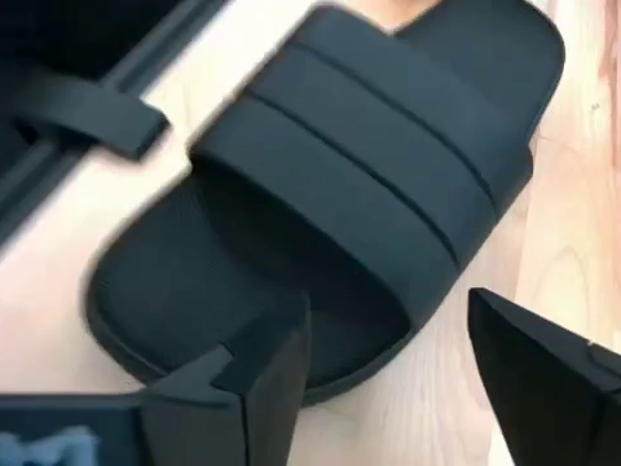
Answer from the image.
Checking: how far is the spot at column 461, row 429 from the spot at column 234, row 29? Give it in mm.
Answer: 224 mm
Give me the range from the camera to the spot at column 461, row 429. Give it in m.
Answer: 0.151 m
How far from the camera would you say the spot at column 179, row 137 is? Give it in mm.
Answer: 196 mm
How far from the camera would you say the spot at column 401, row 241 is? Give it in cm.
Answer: 13.7 cm
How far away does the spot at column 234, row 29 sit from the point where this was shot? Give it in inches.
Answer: 9.1 in
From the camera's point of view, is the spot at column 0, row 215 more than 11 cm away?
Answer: Yes
